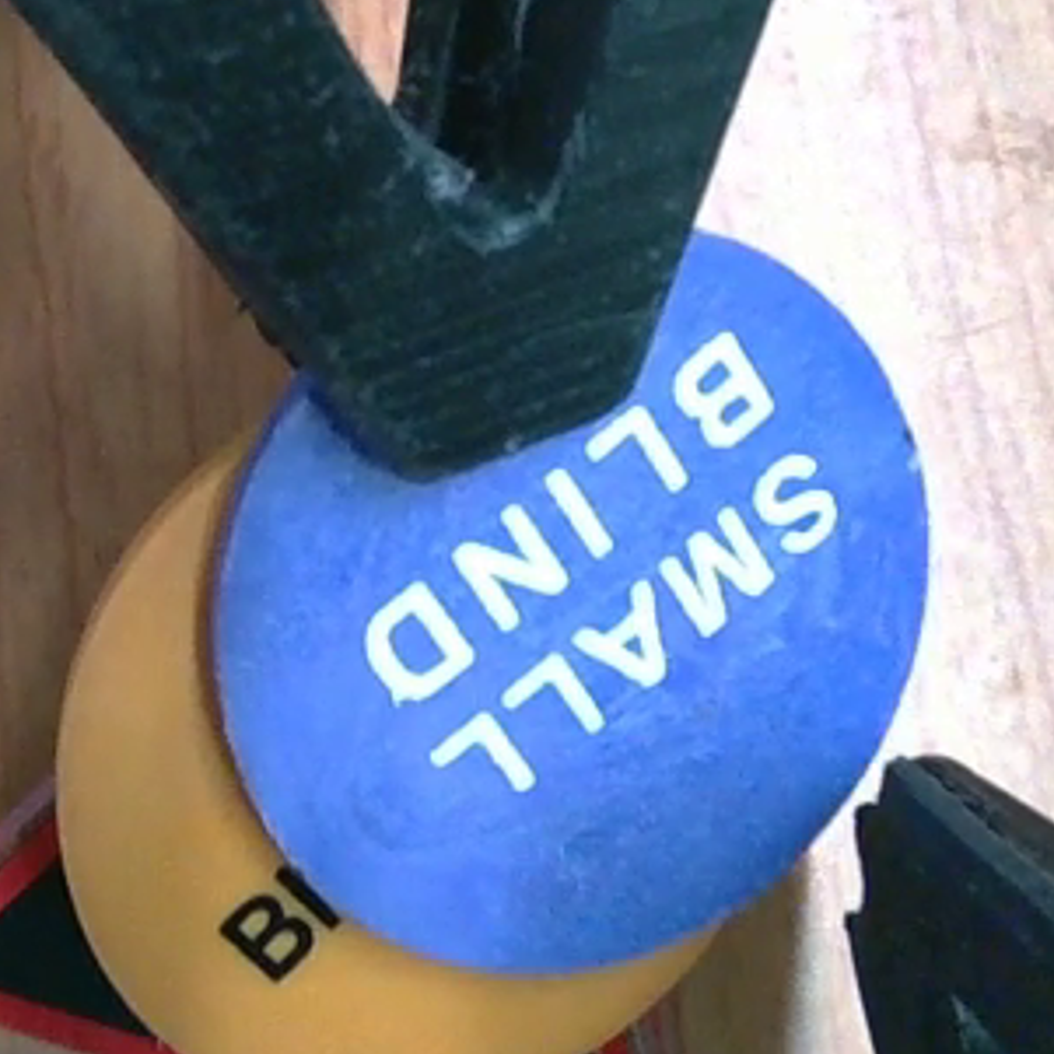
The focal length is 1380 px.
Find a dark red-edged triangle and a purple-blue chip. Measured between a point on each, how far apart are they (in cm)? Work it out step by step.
Dark red-edged triangle: at (8, 957), depth ≈ 10.1 cm
Purple-blue chip: at (551, 695), depth ≈ 8.3 cm
Offset across the image ≈ 4.4 cm
Depth offset = 10.1 - 8.3 = 1.8 cm
Straight-line distance = √(offset across the image² + depth offset²) = √(4.4² + 1.8²) = 4.8 cm
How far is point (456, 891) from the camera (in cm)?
8.2
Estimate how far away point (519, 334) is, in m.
0.072
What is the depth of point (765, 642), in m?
0.085
